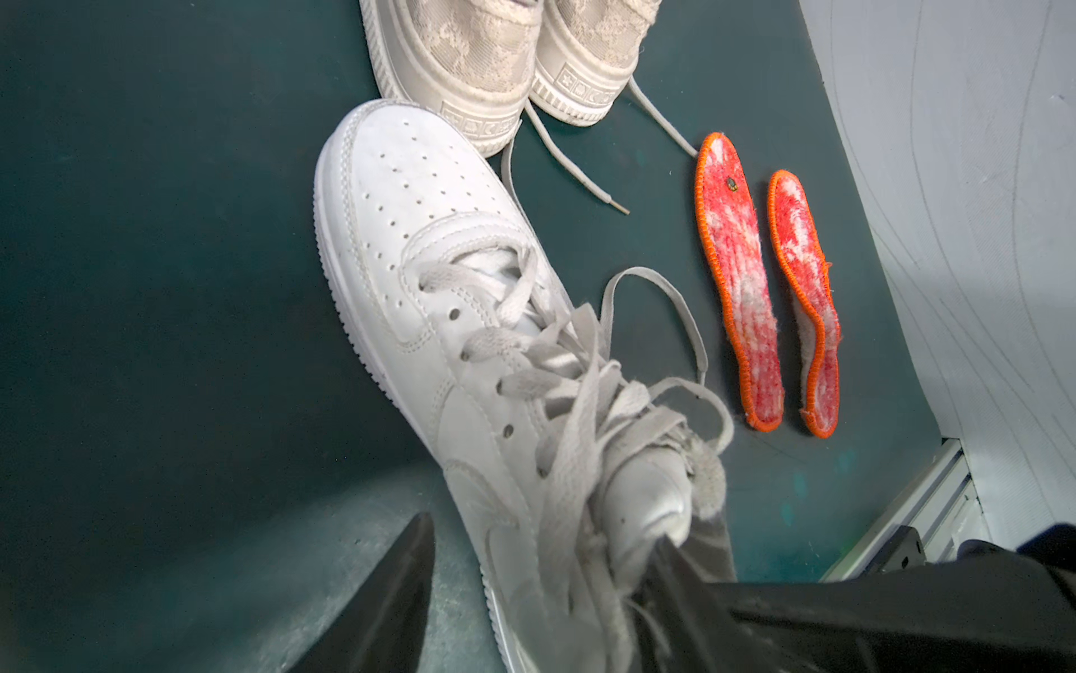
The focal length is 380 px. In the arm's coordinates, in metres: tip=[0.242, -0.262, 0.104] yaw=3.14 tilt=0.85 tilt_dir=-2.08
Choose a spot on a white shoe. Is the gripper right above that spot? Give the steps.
White shoe: at (580, 473)
Spot straight below the gripper: (535, 542)
Error right in the picture ≈ 0.004 m
Error up in the picture ≈ 0.016 m
Picture right, in the arm's axes = (cos(yaw), sin(yaw)) = (cos(3.14), sin(3.14)) = (-1.000, 0.002)
Picture up, in the arm's axes = (-sin(yaw), cos(yaw)) = (-0.002, -1.000)
Move = error right × picture right + error up × picture up = 0.004 × (-1.000, 0.002) + 0.016 × (-0.002, -1.000) = (-0.004, -0.016) m
New position = tip + move = (0.242, -0.262) + (-0.004, -0.016) = (0.238, -0.278) m
Distance to move = √((-0.004)² + (-0.016)²) = 0.016 m
Lined up (within 0.02 m)? 0.016 < 0.02, so yes
